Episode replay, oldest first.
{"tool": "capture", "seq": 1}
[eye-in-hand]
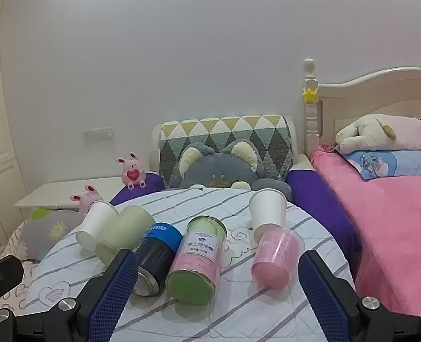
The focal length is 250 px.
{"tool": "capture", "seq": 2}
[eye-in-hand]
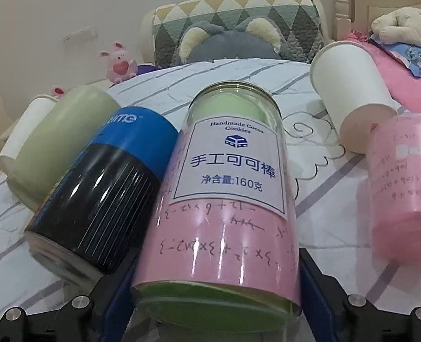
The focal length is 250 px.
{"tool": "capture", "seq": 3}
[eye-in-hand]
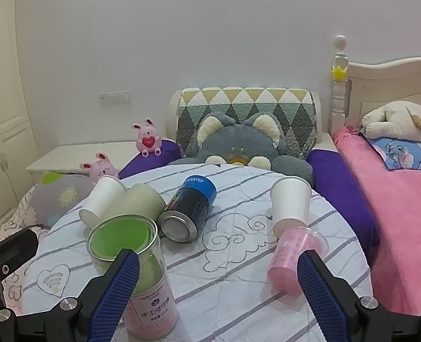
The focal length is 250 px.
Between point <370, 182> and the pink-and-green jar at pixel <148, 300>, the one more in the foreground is the pink-and-green jar at pixel <148, 300>.
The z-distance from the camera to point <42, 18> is 1233 millimetres.
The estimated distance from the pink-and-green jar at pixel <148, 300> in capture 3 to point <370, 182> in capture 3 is 823 millimetres.
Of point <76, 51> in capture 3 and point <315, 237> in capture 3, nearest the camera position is point <315, 237> in capture 3.
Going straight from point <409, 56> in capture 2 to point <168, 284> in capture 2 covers 992 millimetres.
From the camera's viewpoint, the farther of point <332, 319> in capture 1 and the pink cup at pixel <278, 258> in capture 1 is the pink cup at pixel <278, 258> in capture 1.
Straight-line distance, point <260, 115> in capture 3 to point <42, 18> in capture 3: 1664 millimetres.
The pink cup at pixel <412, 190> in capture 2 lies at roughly 84 millimetres from the camera.
